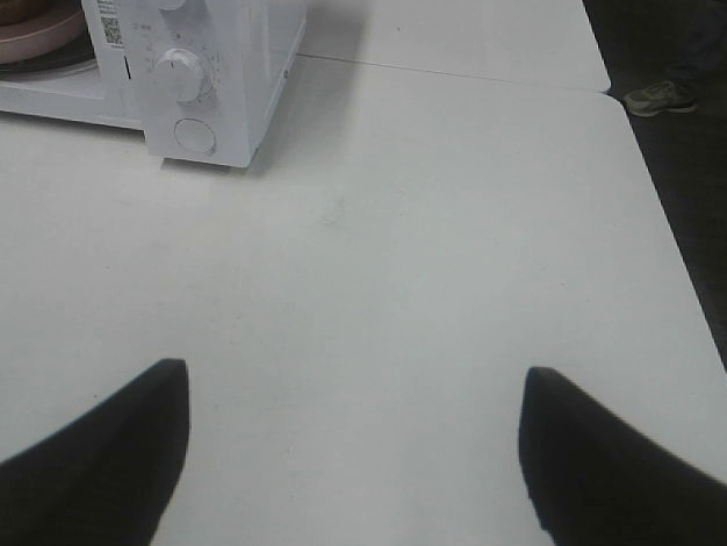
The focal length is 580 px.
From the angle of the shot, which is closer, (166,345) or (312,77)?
(166,345)

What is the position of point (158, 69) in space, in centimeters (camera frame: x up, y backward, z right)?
(15.6, -44.1, -15.6)

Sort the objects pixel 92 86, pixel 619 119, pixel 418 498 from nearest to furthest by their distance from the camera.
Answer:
pixel 418 498 → pixel 92 86 → pixel 619 119

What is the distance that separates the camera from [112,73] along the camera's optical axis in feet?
1.530

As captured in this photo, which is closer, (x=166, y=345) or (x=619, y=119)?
(x=166, y=345)

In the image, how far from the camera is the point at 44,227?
1.578 ft

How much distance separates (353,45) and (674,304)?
0.466 m

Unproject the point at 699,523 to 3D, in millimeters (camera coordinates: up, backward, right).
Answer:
(-30, -71, 40)

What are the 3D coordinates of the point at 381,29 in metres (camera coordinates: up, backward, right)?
(0.314, -0.743, 0.023)

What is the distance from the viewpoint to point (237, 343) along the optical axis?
420 mm

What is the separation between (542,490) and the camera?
0.373 ft

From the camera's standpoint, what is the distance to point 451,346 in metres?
0.431

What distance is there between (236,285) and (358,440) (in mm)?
157

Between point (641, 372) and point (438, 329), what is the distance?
0.149 m

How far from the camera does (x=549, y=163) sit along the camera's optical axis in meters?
0.584

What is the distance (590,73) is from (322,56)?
0.327 meters

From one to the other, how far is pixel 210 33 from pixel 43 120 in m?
0.244

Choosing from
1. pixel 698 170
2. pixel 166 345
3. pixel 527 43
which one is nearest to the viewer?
pixel 166 345

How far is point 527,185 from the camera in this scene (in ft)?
1.837

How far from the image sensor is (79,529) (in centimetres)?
7.0

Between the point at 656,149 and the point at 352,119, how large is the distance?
5.346 ft

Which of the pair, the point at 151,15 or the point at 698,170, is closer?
the point at 151,15

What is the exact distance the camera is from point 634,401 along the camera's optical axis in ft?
1.355
